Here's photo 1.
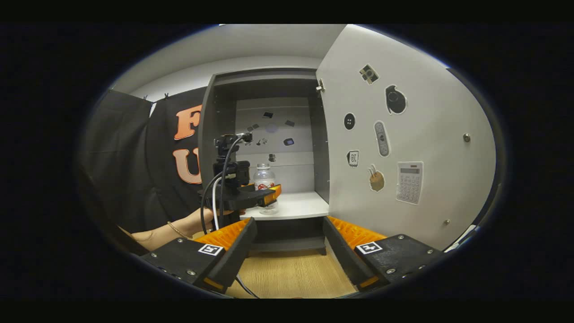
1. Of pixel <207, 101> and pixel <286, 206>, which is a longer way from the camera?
Pixel <286, 206>
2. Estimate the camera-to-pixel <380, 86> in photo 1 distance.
About 140 millimetres
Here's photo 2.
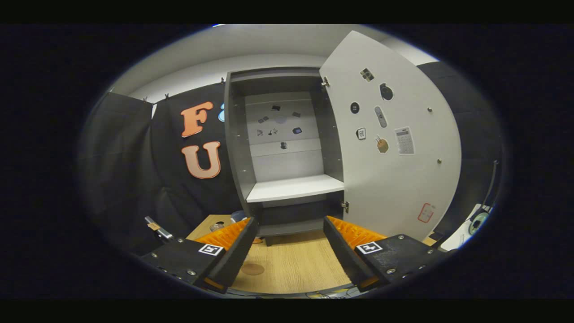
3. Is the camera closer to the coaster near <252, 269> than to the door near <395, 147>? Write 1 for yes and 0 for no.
0
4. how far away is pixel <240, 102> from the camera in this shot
About 612 millimetres
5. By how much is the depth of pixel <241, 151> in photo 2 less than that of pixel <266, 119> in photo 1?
146 millimetres
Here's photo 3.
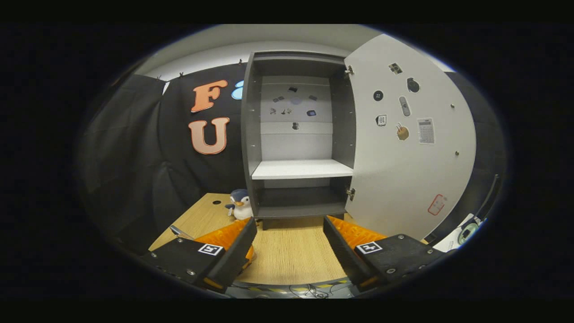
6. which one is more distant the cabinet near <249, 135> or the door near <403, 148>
The cabinet
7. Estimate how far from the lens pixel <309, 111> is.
About 754 millimetres
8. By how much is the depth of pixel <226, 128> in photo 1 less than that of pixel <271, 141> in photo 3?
203 millimetres
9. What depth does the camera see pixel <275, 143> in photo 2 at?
About 802 millimetres
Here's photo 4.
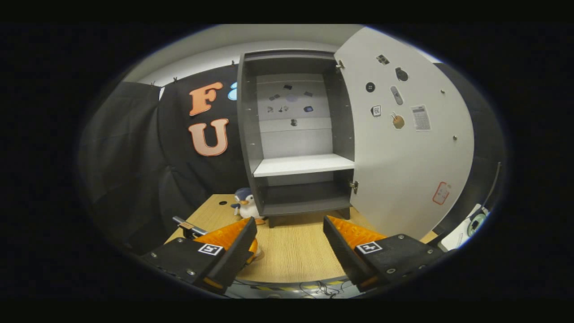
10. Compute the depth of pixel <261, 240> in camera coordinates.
About 499 millimetres
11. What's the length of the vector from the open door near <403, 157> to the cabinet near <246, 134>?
About 476 millimetres
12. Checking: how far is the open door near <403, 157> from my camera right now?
About 231 millimetres
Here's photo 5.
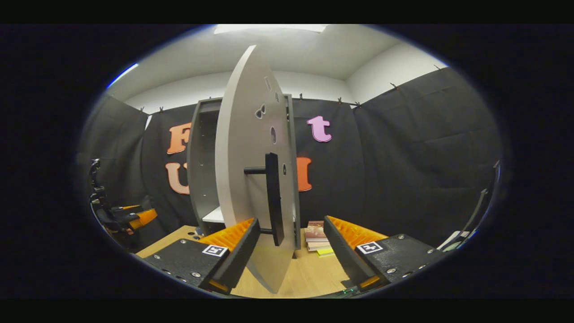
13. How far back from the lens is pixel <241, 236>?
About 104 millimetres
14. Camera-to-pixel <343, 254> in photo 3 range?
About 79 millimetres
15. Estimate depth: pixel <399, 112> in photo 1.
About 123 millimetres
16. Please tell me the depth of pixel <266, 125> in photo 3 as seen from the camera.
About 755 millimetres
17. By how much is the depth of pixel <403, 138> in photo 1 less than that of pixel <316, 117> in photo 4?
644 millimetres
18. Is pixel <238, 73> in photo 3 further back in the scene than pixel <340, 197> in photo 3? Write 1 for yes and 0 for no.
1
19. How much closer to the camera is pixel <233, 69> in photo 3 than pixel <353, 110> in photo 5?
442 millimetres
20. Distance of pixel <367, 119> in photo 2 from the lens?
About 292 millimetres
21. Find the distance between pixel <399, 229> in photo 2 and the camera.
About 213 millimetres
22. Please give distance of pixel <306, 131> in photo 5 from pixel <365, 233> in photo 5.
About 1051 millimetres
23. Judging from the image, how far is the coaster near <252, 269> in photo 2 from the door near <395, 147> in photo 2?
About 648 millimetres
